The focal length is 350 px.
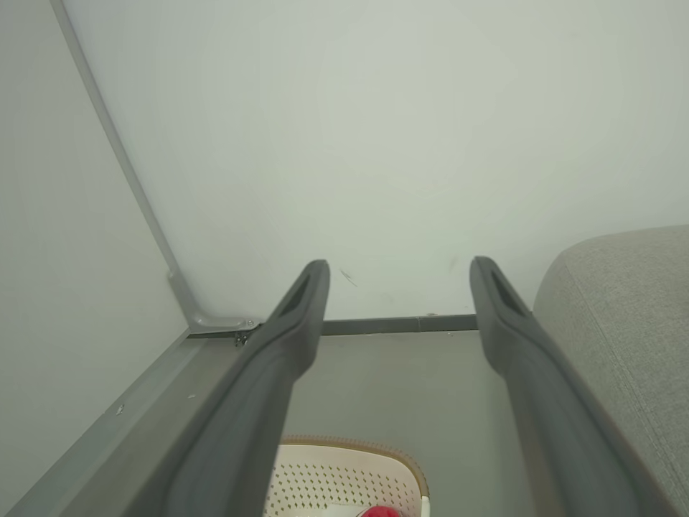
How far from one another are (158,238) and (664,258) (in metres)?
1.08

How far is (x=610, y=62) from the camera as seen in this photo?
55.8cm

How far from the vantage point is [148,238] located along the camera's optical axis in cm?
100.1

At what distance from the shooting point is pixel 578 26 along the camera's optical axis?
1.816 ft

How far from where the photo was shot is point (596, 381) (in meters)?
0.30

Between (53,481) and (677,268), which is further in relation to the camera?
(53,481)

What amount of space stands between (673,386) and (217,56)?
88.3 cm

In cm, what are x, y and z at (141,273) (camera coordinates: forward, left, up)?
(96.3, 51.2, -4.0)

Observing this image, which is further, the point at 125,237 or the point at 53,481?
the point at 125,237

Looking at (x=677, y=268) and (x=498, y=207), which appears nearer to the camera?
(x=677, y=268)

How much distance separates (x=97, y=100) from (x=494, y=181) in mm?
898

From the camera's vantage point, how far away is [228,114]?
2.677 ft

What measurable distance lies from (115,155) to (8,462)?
2.236ft

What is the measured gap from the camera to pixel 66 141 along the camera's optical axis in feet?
2.76

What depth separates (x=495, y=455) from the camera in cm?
57.7

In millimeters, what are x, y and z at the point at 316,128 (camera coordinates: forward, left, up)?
(771, 54, 266)

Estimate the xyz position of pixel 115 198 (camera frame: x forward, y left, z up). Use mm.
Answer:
(934, 549, 143)

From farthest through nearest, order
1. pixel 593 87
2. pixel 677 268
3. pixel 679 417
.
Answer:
pixel 593 87 → pixel 677 268 → pixel 679 417

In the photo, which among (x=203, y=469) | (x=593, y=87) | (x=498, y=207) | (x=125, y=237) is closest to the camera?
(x=203, y=469)

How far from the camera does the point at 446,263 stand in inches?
32.03

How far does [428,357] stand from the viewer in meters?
0.84

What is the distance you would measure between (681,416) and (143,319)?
104.2cm

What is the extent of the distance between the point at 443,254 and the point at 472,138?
253 millimetres
